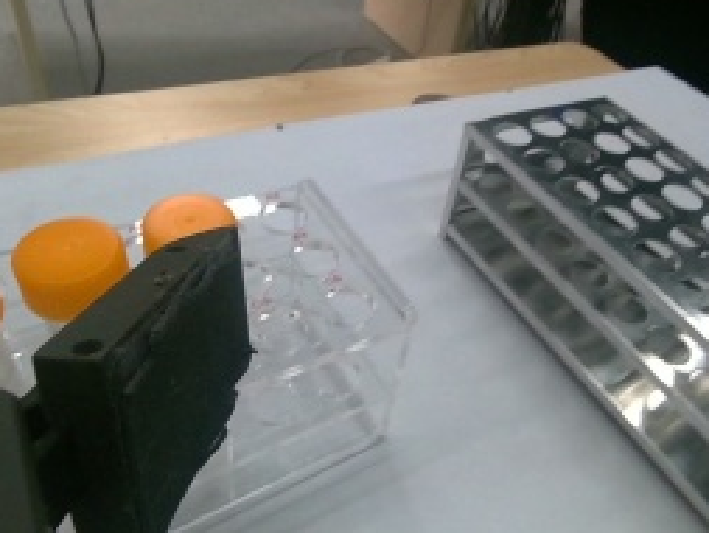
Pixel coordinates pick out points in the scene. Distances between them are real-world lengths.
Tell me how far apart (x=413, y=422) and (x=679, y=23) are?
1.25 meters

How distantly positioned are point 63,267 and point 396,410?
157 millimetres

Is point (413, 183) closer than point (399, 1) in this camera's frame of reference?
Yes

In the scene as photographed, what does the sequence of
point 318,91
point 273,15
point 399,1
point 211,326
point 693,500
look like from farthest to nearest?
point 273,15 → point 399,1 → point 318,91 → point 693,500 → point 211,326

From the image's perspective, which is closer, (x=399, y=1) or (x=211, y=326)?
(x=211, y=326)

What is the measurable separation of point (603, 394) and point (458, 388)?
6.3cm

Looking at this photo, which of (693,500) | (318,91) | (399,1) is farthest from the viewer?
(399,1)

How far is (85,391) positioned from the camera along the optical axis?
0.217 ft

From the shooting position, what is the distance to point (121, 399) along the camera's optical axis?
0.221ft

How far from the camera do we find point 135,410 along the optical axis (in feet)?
0.22

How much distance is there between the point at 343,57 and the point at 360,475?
1923 mm

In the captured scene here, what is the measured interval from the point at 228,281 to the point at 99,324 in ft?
0.07

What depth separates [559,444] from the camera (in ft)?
0.81

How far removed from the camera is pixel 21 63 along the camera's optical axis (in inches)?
70.15

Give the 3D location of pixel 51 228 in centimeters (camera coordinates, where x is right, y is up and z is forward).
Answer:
(-6.3, 0.8, 13.7)

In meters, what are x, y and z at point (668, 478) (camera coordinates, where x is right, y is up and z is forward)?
(0.130, -0.088, 0.240)

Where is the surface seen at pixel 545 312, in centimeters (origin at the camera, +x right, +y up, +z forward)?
(9.0, -2.2, 27.9)

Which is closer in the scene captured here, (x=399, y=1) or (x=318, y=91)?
(x=318, y=91)

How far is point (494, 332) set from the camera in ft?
0.95

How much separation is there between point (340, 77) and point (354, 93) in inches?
1.10

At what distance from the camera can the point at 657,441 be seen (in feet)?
0.77

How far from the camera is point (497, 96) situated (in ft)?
1.55

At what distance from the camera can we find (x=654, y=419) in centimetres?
23.8
